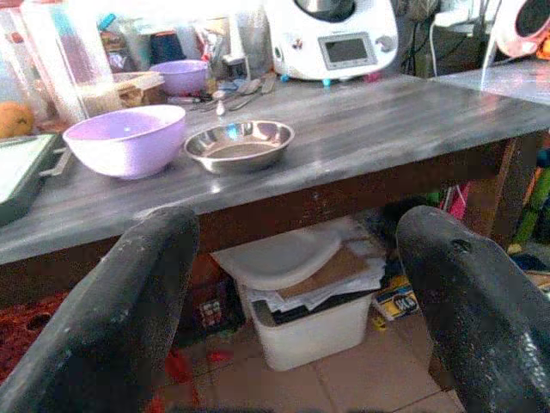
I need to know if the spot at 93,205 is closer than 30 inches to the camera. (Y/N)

Y

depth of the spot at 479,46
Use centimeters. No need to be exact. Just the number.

84

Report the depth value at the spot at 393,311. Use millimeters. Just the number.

1005

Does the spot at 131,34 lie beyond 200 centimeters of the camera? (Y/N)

N

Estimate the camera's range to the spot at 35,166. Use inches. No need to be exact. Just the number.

18

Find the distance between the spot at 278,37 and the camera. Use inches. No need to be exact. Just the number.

30

